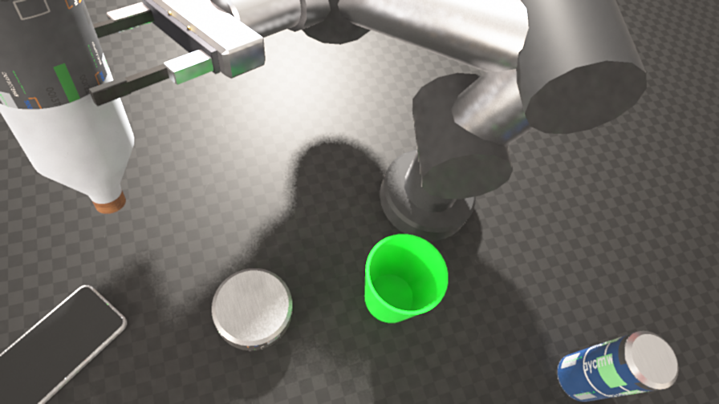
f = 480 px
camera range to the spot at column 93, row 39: 37.6 cm
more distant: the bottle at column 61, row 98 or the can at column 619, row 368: the can
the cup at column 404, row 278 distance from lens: 58.6 cm
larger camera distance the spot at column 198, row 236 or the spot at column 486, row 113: the spot at column 198, row 236
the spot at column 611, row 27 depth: 37.0 cm
